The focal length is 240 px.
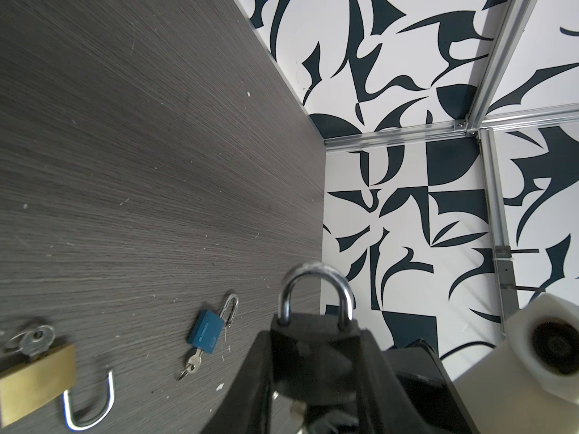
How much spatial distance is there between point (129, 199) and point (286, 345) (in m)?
0.206

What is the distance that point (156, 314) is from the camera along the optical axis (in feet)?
0.817

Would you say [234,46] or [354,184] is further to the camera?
[354,184]

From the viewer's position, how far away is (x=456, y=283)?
585 mm

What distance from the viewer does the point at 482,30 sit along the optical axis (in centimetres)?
39.7

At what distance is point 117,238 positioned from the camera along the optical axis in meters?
0.219

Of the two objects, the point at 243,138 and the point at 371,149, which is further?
the point at 371,149

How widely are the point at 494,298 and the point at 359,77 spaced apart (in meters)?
0.590

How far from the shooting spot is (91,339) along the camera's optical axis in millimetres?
203

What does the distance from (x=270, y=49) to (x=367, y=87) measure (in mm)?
241

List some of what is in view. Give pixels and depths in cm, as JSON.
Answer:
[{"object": "blue padlock", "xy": [210, 333], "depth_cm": 29.1}, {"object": "brass padlock", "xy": [36, 384], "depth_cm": 17.0}, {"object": "black padlock", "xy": [313, 340], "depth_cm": 8.2}]

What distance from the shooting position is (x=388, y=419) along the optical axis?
58 millimetres

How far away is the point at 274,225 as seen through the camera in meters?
0.457

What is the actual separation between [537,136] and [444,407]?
0.765m

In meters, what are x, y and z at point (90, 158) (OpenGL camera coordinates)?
(-0.152, 0.043, -0.202)

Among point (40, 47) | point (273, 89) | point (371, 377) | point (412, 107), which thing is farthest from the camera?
point (412, 107)

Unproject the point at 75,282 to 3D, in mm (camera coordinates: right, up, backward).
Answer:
(-154, -44, -194)

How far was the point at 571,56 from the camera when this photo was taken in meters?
0.412
